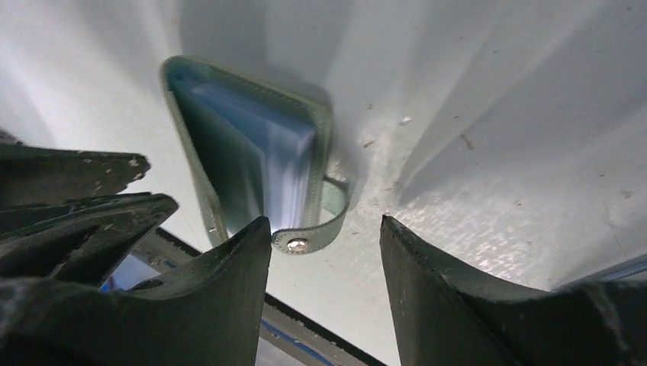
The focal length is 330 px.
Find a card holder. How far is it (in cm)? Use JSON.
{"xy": [252, 130], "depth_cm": 13.6}
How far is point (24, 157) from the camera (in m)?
0.137
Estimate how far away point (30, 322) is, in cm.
3.2
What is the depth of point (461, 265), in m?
0.090
